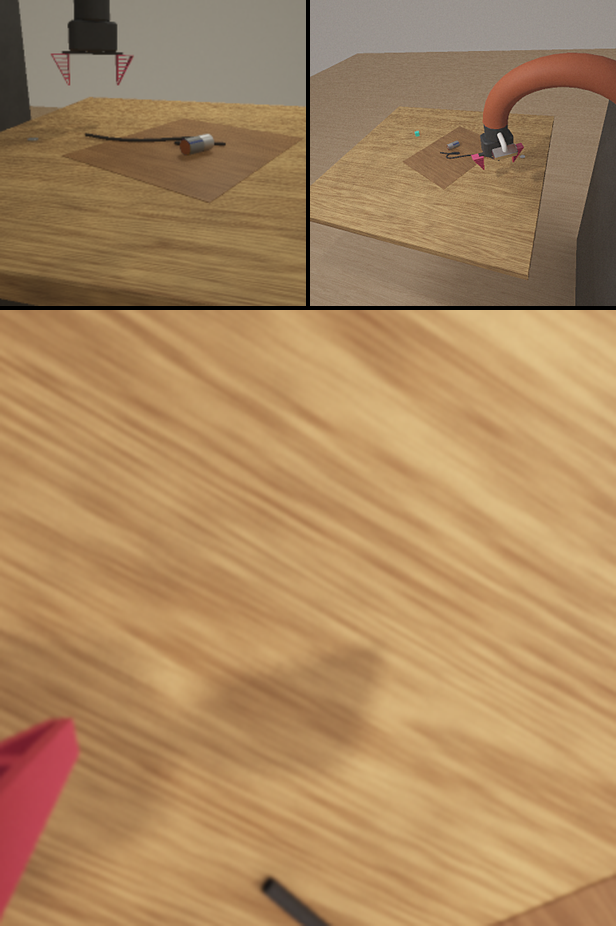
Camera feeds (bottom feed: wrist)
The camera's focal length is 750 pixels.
### farther from camera: the point at (399, 790) than the point at (520, 515)? (yes/no)
Yes

### Would the point at (292, 739) be farther from the viewpoint than the point at (195, 351)? (yes/no)
Yes

### is the camera less than 32 centimetres away from the point at (339, 642)
(yes/no)
Yes

### Measure the straight-line distance from the point at (205, 700) to the point at (520, 515). Measure in centimetres. Roughly is fine. Spell it out.
Ten centimetres

